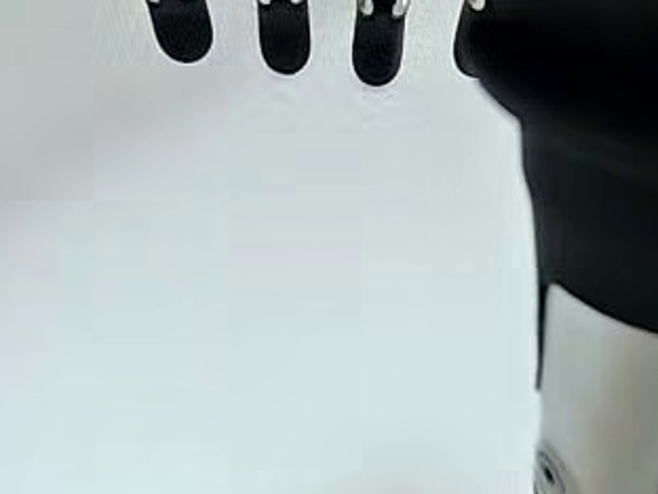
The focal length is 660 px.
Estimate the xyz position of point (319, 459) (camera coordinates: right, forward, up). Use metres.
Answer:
(-0.006, 0.486, -0.151)

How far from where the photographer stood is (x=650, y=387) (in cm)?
12.0

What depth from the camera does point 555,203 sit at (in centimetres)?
9.6

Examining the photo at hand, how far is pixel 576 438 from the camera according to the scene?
0.161 meters

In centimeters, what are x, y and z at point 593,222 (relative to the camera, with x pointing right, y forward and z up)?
(3.9, 9.4, 0.4)

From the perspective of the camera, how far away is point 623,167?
0.083 m

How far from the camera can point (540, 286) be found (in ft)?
0.386

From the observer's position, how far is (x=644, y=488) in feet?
0.534

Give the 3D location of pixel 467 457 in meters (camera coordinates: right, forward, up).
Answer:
(0.101, 0.487, -0.152)

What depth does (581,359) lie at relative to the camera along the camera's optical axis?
4.64 inches

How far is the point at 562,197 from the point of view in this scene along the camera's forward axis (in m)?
0.094

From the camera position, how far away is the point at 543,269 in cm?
11.2
